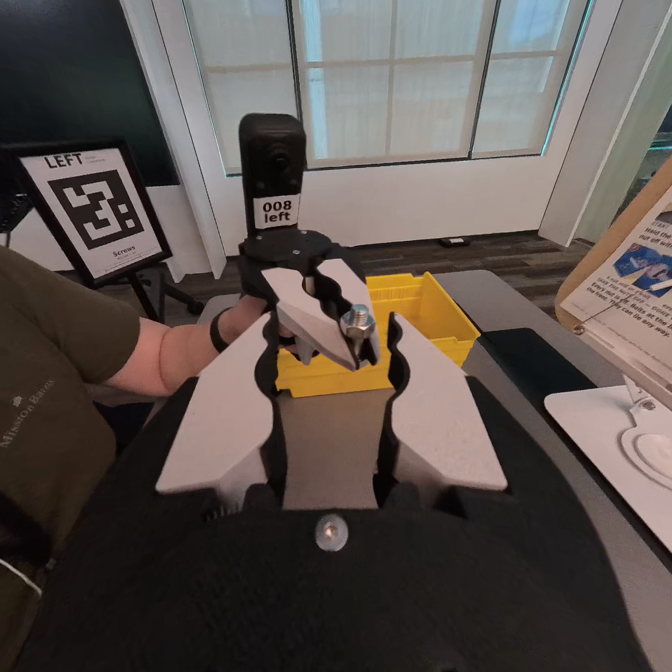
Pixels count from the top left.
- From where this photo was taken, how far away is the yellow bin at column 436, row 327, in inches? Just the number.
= 20.4
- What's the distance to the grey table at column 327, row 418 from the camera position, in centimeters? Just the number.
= 41.6
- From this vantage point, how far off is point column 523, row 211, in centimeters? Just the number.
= 294.4
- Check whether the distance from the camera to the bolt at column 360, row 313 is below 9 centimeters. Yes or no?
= no
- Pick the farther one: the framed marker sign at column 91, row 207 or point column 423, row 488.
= framed marker sign at column 91, row 207
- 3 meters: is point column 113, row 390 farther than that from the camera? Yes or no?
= no
